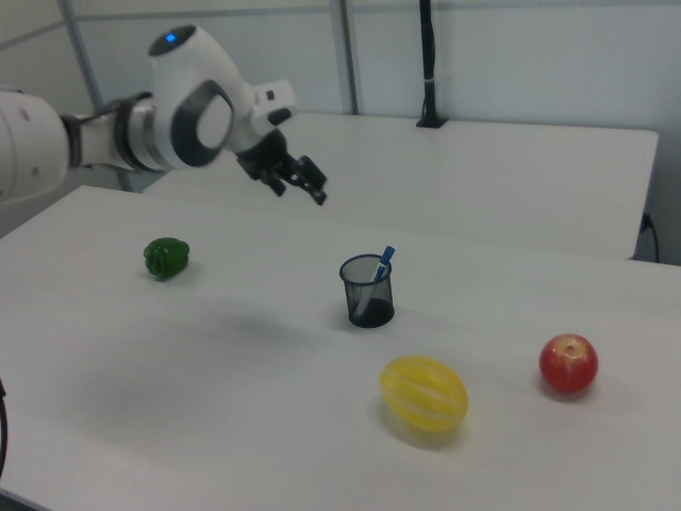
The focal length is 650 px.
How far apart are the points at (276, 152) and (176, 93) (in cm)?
19.9
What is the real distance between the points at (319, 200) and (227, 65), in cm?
27.2
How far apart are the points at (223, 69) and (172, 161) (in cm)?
13.8
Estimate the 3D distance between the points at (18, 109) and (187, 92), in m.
0.23
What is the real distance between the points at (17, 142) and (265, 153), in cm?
39.7
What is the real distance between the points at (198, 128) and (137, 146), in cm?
8.7
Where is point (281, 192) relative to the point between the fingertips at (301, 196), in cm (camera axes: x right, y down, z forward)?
-3.5, -0.9, 2.3
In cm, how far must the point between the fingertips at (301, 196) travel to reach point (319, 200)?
5.1
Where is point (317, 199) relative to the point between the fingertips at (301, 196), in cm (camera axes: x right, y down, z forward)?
2.8, 0.9, -4.4
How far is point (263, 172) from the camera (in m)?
1.00
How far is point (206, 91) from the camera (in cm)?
80.0
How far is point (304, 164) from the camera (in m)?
0.95
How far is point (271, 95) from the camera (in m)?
0.90
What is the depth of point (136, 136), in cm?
80.4
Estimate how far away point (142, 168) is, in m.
0.85
